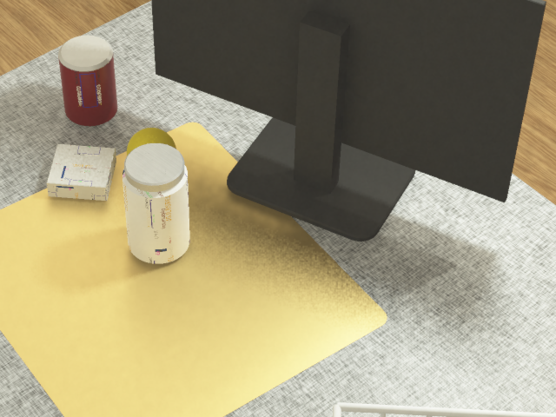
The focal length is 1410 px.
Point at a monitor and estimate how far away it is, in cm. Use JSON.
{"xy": [360, 95], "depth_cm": 176.8}
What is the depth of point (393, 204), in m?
1.866
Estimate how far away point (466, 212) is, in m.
1.873
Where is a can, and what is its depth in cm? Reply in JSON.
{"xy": [88, 81], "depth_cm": 190.4}
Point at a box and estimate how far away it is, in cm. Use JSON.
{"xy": [82, 172], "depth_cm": 187.1}
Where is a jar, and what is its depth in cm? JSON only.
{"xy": [156, 203], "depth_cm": 171.0}
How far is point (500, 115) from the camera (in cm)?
168.0
